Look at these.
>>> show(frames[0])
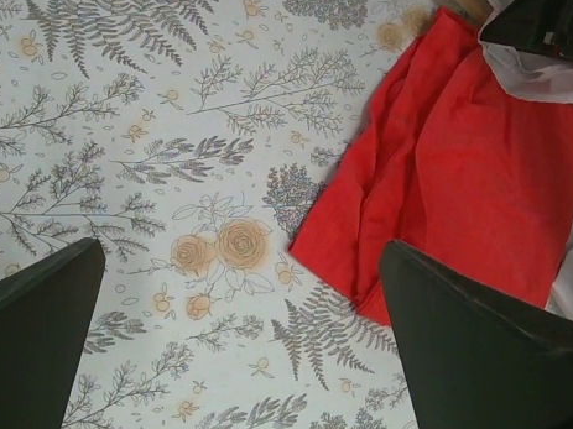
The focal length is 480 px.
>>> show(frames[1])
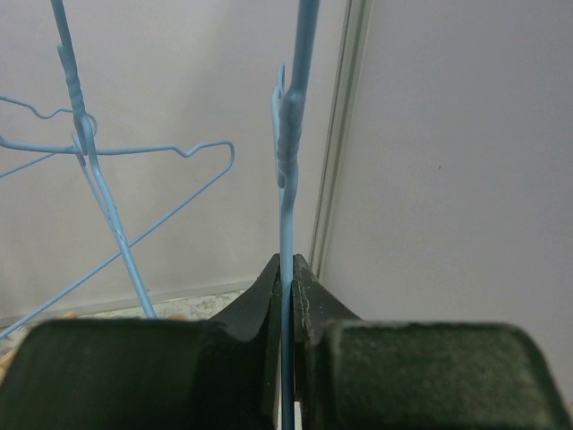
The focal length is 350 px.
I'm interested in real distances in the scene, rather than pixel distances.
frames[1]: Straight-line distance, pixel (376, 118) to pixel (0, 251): 659 millimetres.
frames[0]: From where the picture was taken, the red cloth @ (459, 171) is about 444 millimetres away.
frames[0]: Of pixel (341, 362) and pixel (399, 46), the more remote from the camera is pixel (399, 46).
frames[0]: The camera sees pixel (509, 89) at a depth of 462 millimetres.
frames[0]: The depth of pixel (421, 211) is 403 millimetres.
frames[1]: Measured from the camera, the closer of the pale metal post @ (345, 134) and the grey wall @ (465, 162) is the grey wall.
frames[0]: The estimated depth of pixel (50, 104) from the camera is 327 millimetres.
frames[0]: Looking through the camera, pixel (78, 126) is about 333 millimetres away.
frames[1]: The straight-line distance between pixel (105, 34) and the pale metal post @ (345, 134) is 403 millimetres.
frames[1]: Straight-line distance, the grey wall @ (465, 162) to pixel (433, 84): 107 millimetres.
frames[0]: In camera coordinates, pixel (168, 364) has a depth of 338 millimetres.
